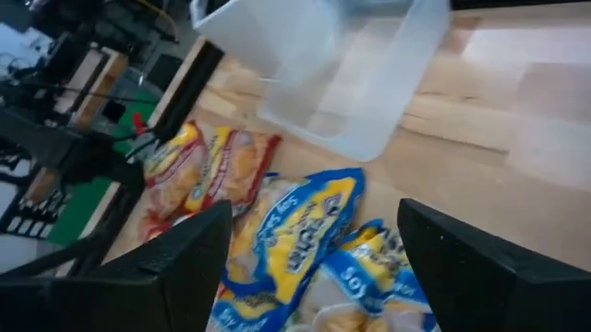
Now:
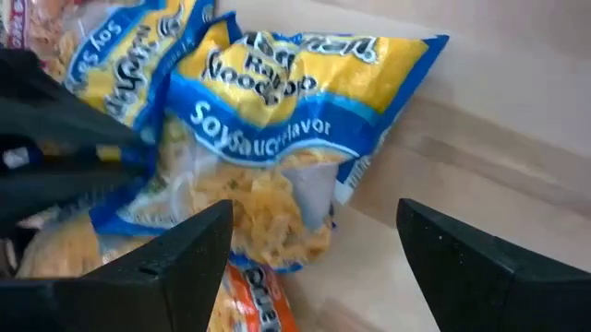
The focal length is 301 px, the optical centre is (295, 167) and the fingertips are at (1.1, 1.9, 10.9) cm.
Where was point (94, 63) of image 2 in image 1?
[277, 222]
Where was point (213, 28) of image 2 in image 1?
[367, 229]
